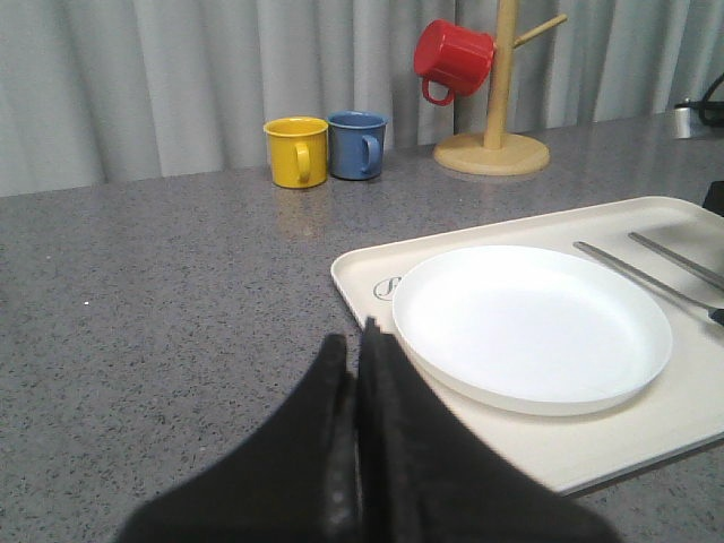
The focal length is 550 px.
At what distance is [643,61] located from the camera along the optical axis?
879mm

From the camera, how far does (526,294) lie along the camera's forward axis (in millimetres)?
436

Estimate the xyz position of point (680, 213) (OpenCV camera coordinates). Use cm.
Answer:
(32.1, -3.3, 56.5)

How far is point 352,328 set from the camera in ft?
1.333

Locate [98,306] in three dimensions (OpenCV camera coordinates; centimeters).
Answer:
(-20.8, 4.7, 44.0)

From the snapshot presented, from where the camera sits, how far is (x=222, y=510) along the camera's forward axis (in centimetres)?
5.7

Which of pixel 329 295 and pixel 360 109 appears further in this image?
pixel 360 109

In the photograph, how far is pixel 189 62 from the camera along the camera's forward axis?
2.153 ft

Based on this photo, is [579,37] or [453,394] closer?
[453,394]

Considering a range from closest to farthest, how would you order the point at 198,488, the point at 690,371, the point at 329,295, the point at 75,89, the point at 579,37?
1. the point at 198,488
2. the point at 690,371
3. the point at 329,295
4. the point at 75,89
5. the point at 579,37

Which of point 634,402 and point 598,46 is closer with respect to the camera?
point 634,402

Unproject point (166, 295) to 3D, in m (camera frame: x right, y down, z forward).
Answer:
(-0.159, 0.040, 0.452)

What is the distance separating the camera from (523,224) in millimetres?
538

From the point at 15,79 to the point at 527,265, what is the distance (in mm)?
566

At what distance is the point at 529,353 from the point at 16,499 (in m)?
0.305

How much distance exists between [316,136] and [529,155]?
11.14 inches

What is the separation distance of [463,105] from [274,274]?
46.2 cm

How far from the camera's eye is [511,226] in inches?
21.05

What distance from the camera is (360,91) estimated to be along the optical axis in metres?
0.744

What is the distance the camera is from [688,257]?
48.9 cm

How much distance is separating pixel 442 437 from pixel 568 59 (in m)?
0.862

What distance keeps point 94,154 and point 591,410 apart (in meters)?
0.609

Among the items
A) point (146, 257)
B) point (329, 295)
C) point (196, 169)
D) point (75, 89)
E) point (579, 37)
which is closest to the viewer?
point (329, 295)
